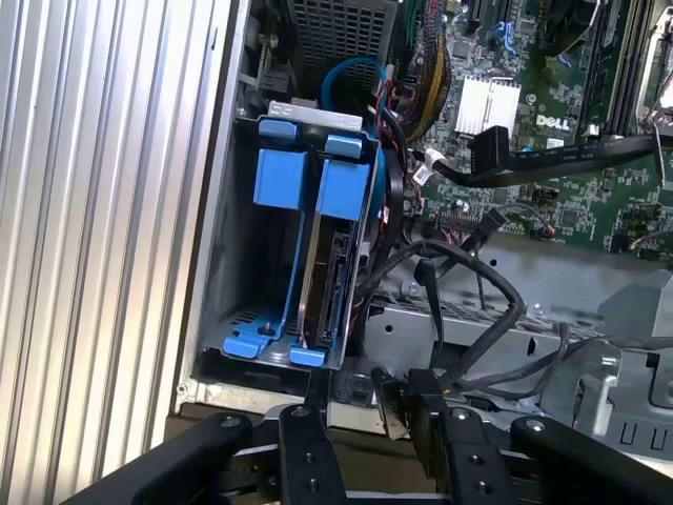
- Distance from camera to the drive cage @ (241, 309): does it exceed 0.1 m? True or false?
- true
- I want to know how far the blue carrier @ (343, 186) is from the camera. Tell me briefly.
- 0.193 m from the camera.
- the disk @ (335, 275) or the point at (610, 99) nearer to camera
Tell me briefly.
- Going with the disk @ (335, 275).
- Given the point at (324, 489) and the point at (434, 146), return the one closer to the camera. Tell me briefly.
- Going with the point at (324, 489).
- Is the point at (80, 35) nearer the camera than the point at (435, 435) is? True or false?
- false
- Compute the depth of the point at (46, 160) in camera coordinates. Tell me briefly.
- Its depth is about 0.350 m.
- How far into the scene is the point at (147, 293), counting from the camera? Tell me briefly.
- Depth: 0.357 m.
